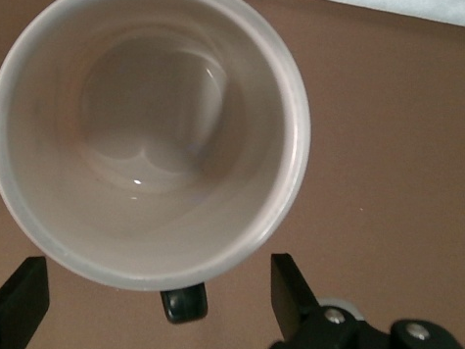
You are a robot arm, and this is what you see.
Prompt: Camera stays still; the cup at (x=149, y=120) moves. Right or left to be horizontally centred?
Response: right

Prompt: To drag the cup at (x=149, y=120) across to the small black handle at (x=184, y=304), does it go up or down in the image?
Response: down

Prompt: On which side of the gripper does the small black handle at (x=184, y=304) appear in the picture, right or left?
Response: right

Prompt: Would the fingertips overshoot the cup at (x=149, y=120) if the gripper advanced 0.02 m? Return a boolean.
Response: false

